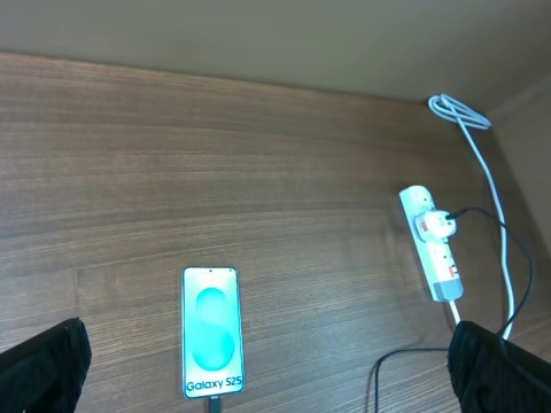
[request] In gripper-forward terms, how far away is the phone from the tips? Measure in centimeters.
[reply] 28.0 cm
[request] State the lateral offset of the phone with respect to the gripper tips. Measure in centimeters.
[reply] left: 7.6 cm
